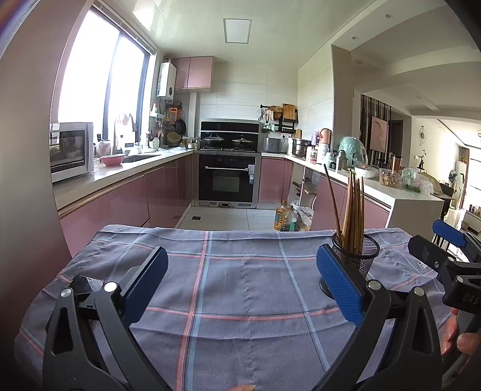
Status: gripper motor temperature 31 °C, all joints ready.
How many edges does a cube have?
A cube has 12 edges.
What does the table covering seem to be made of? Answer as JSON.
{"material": "fabric"}
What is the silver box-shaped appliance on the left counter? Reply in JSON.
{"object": "microwave"}
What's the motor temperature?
31 °C
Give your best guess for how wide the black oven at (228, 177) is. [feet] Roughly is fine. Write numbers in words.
Three feet.
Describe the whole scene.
A kitchen with glossy mauve cabinets and pale counters is seen from across a table with a striped, greyish cover. A dark basket holding several long sticks stands on the table, and black and blue gripper fingers show in the foreground. There is a bright window on the left and a view into another room on the right.
